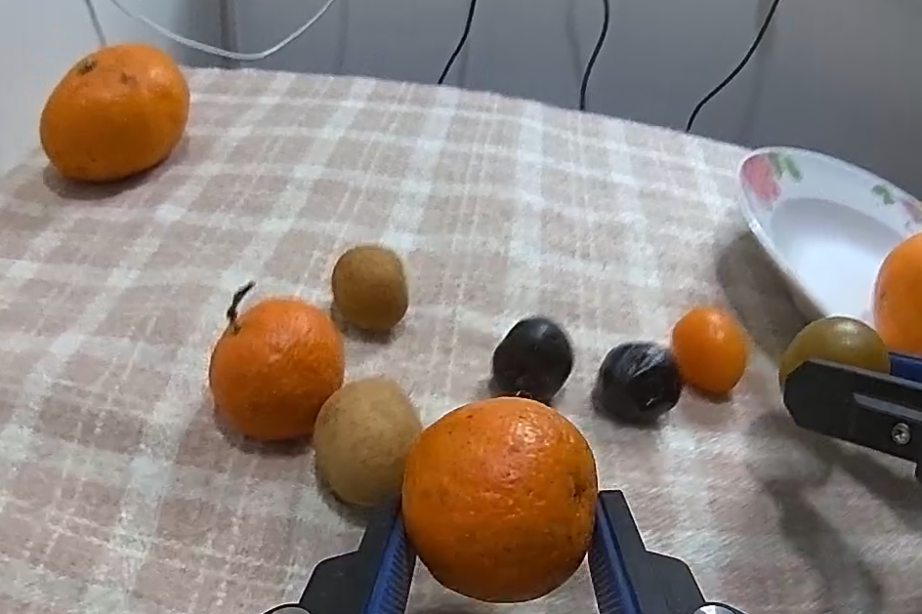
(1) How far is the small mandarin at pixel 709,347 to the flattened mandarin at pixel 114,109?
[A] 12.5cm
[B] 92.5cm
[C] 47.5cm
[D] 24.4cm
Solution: D
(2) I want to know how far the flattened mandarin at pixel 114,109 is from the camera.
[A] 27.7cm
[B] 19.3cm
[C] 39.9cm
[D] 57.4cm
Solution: B
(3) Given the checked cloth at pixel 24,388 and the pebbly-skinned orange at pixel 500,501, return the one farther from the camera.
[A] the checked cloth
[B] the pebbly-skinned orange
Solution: A
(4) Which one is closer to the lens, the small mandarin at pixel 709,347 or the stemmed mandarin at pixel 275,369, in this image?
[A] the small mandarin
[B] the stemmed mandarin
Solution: B
